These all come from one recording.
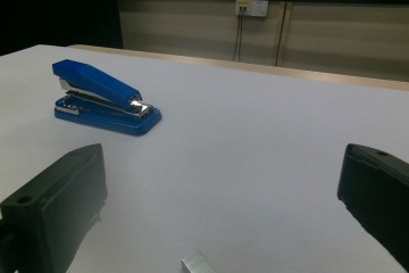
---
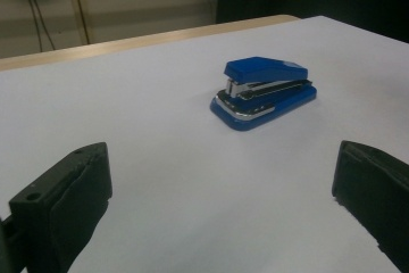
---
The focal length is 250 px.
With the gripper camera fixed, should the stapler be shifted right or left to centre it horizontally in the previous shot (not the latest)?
right

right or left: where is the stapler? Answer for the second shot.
right

